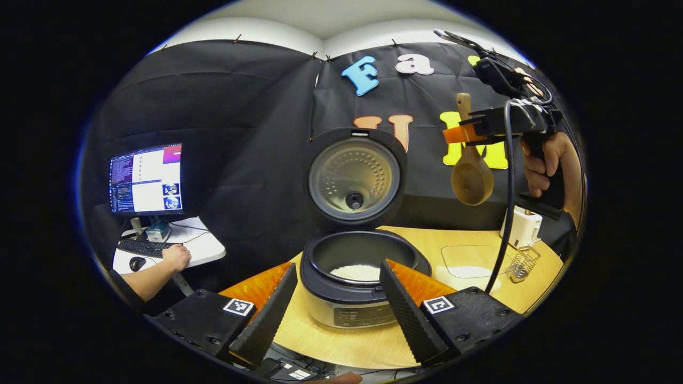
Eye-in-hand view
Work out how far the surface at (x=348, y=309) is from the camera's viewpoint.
Roughly 6.5 inches.
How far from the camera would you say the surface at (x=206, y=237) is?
Roughly 18.5 inches.
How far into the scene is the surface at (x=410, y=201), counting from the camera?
Roughly 29.4 inches.
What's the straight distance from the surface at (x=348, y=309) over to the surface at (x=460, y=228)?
Roughly 29.4 inches.
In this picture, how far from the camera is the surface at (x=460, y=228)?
Roughly 25.6 inches.
